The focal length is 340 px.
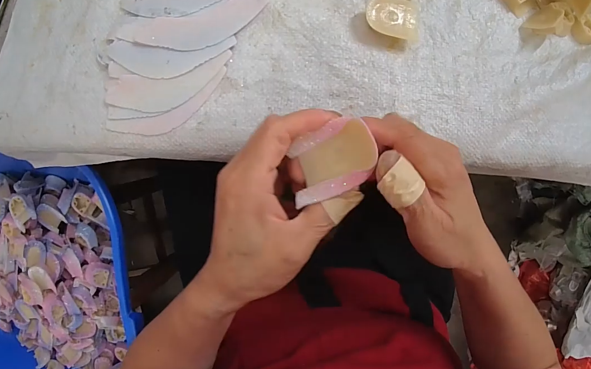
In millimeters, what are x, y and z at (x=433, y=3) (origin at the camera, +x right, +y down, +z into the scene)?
(123, -168, 264)

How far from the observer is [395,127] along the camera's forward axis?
0.610ft

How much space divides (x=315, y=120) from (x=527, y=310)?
22.1 cm

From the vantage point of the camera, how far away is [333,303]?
1.075ft

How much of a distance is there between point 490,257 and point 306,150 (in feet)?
0.473

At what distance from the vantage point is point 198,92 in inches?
10.46

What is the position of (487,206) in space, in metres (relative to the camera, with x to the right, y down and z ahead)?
(0.608, 0.071, 0.966)

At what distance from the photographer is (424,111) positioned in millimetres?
264

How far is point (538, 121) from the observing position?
10.33 inches

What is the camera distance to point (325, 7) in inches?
10.45

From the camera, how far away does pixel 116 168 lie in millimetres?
1013

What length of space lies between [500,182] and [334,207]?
0.996m

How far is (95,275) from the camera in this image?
459mm

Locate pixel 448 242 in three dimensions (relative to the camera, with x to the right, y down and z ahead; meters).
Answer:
(0.090, 0.034, 0.186)

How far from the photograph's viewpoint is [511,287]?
210 millimetres

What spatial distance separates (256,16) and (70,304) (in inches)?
19.47

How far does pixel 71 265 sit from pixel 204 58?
39.3cm
